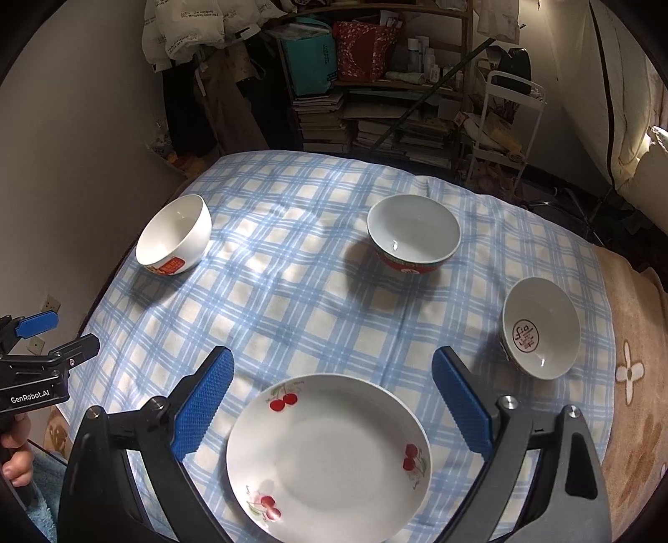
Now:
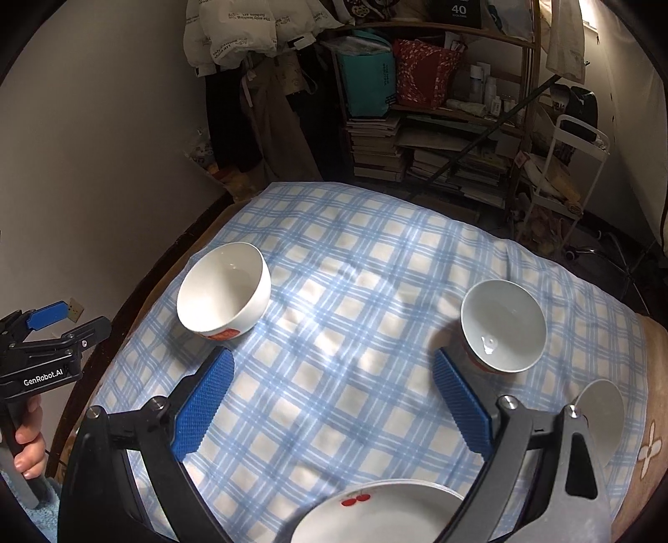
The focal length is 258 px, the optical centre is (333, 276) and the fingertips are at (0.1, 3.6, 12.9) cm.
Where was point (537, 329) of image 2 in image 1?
[451, 231]
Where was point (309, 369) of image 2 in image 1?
[241, 287]
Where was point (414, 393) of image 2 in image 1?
[333, 295]
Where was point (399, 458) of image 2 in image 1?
[326, 361]
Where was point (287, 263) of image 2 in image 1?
[228, 210]
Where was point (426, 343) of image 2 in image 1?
[343, 254]
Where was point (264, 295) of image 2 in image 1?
[205, 230]
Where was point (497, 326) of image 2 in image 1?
[406, 231]
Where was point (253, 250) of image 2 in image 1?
[197, 198]
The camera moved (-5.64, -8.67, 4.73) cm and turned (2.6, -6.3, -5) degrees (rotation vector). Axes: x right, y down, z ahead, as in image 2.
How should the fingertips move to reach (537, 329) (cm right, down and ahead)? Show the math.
Same point in image 1: (451, 231)
Lens distortion: too large to triangulate
Estimated depth: about 21.9 cm
Right of the camera: about 23.2 cm
Down from the camera: about 6.0 cm
Offset = (right, down, depth) - fingertips = (23.2, 6.0, 21.9) - (0.1, 3.6, 12.9) = (23.1, 2.4, 9.0) cm
Between the fingers? no
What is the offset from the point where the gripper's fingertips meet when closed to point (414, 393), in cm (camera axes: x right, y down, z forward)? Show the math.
Same point in image 1: (333, 295)
Lens distortion: too large to triangulate
Estimated depth: about 24.3 cm
Right of the camera: about 8.6 cm
Down from the camera: about 12.3 cm
Offset = (right, down, depth) - fingertips = (8.6, 12.3, 24.3) - (0.1, 3.6, 12.9) = (8.5, 8.7, 11.4) cm
Between the fingers? no
